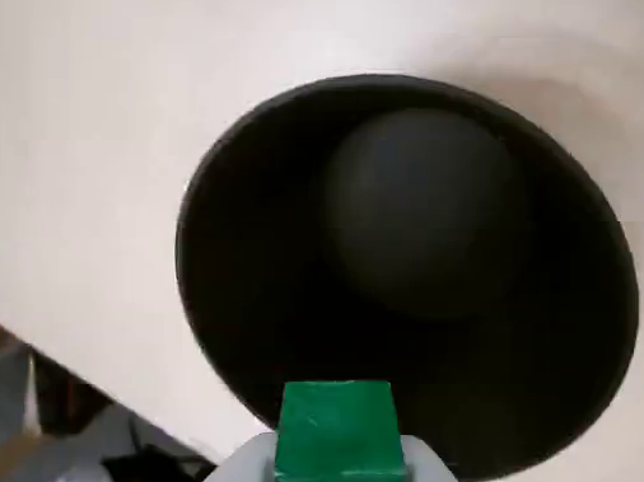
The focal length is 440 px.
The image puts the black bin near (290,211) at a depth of two hundred fourteen millimetres.
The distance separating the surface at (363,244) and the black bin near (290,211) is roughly forty-two millimetres.
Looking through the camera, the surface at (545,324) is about one hundred seventy-six millimetres away.
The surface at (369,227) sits two hundred twenty-six millimetres from the camera.
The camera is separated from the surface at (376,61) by two hundred sixteen millimetres.
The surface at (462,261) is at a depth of two hundred eighteen millimetres.
